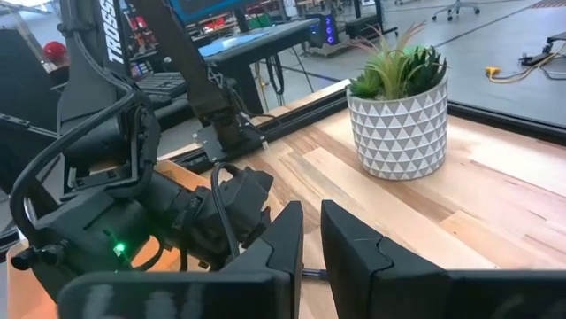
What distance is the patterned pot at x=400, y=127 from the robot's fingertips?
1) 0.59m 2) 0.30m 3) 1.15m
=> 2
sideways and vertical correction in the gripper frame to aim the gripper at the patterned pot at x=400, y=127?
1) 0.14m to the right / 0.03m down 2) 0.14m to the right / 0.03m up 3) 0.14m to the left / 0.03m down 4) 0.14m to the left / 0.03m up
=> 1
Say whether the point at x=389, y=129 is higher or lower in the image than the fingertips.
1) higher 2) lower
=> 1
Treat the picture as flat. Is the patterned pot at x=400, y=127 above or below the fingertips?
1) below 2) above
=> 2
